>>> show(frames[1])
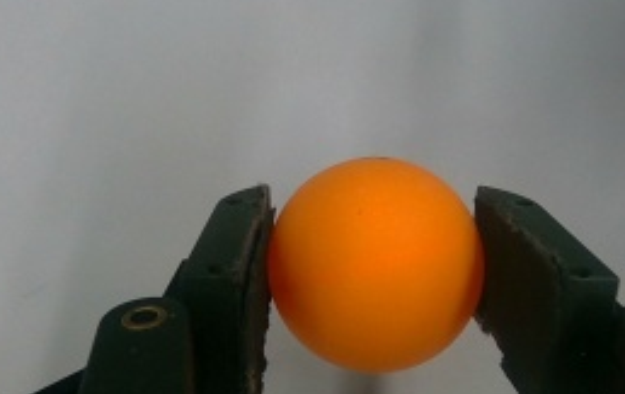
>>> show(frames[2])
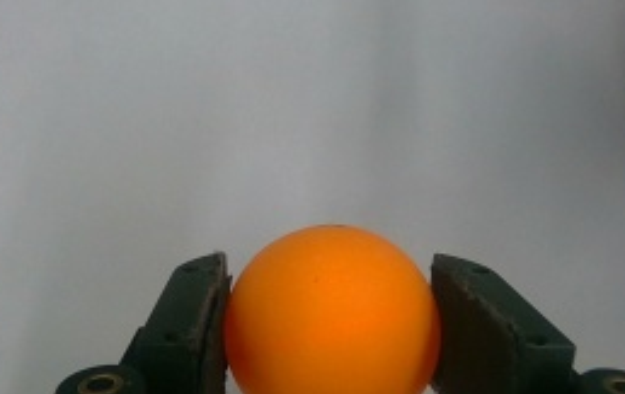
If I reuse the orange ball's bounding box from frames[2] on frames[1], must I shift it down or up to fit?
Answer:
Up.
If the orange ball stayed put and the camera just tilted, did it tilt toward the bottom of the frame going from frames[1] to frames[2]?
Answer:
No.
